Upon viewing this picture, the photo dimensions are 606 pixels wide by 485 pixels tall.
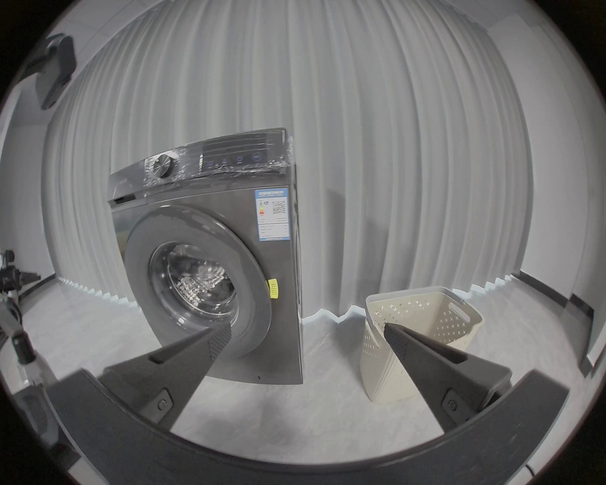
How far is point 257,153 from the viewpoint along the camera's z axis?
297 mm

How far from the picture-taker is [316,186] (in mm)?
748

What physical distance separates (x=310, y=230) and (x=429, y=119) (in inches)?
34.55

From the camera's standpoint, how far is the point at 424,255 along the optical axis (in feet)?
2.625

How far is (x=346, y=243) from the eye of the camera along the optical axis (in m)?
0.788

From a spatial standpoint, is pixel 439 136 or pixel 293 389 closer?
pixel 293 389

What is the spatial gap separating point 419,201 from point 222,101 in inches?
43.84

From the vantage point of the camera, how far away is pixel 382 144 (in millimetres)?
658

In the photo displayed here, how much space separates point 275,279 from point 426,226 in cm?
84.2

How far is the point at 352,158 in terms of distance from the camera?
0.678 m

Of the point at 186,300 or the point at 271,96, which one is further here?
the point at 271,96

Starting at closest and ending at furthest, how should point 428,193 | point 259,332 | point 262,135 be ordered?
point 262,135 < point 259,332 < point 428,193

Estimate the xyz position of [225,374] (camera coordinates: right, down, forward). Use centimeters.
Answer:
(-30.6, 51.9, 50.0)

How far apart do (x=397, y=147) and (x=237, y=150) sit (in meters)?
0.729

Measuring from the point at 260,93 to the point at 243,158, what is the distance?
0.621 meters

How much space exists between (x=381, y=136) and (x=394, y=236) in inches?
19.49

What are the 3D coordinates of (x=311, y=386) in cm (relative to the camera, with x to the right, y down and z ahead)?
(3.1, 56.8, 51.7)

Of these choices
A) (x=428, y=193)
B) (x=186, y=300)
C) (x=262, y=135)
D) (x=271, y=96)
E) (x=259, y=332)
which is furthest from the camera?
(x=428, y=193)

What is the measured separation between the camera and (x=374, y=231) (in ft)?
2.598

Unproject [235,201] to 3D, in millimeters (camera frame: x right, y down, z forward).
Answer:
(-143, -85, 327)

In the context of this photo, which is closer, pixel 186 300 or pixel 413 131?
pixel 186 300

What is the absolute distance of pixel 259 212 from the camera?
1.100ft

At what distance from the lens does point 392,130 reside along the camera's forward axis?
617mm
